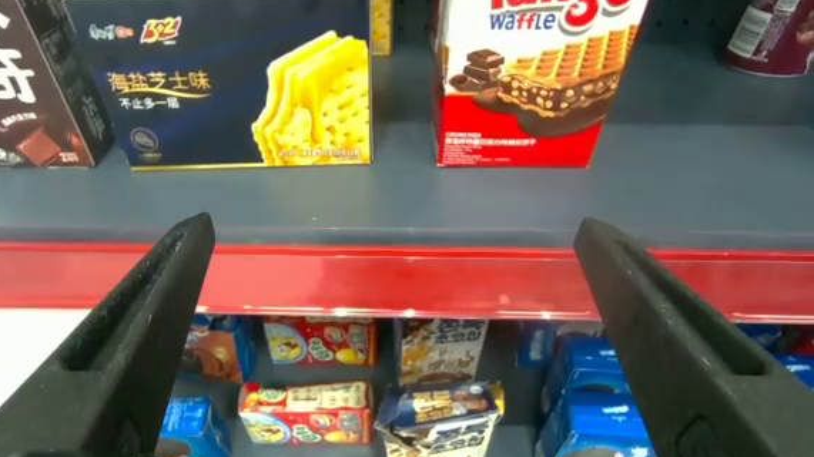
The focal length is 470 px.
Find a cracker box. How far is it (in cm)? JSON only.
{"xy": [233, 73], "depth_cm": 26.0}
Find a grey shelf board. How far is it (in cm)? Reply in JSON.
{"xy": [697, 180], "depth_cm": 29.2}
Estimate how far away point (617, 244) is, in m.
0.109
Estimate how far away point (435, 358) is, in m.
0.544
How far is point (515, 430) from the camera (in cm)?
58.4
